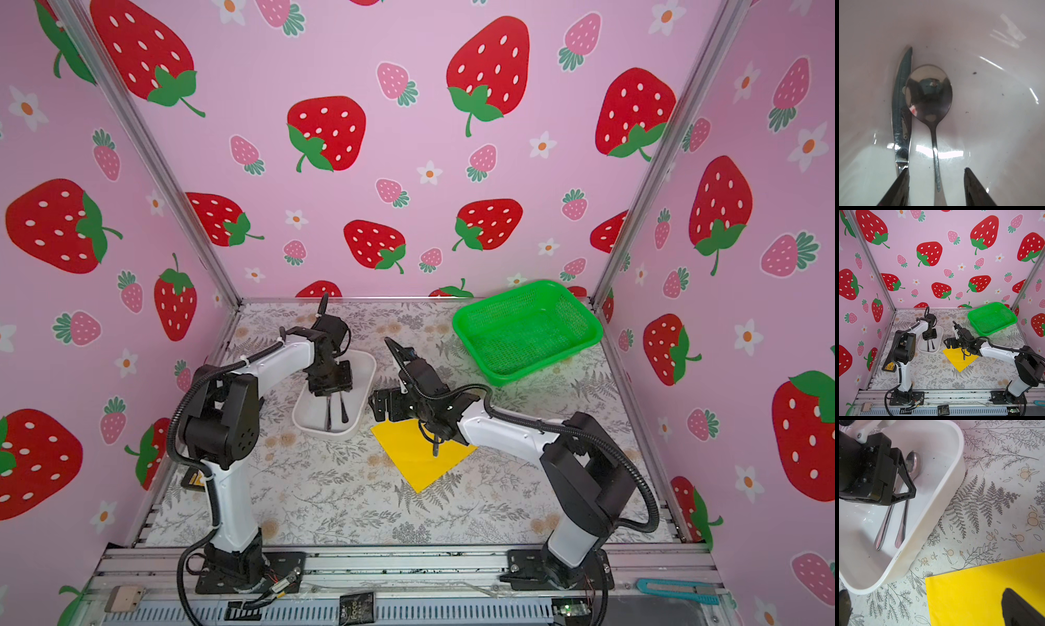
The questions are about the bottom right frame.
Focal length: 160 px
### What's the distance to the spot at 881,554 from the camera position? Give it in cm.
Depth: 26.4 centimetres.

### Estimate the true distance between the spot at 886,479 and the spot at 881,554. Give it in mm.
I get 151 millimetres.

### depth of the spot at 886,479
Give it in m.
Looks like 0.157 metres.

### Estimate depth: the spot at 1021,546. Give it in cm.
Estimated at 19.8 centimetres.

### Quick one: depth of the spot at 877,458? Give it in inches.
The spot at 877,458 sits about 5.7 inches away.

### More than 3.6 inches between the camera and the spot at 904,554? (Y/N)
Y

